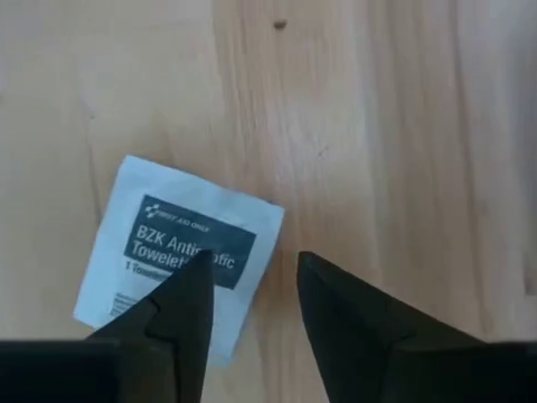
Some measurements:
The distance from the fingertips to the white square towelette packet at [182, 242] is 0.024 meters.
